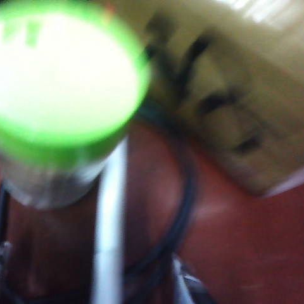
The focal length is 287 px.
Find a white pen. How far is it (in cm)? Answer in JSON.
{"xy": [110, 222], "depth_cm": 12.9}
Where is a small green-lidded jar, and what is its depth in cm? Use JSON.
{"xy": [56, 83], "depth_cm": 7.7}
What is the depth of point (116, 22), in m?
0.15
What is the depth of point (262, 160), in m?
0.14
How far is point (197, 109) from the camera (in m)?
0.15
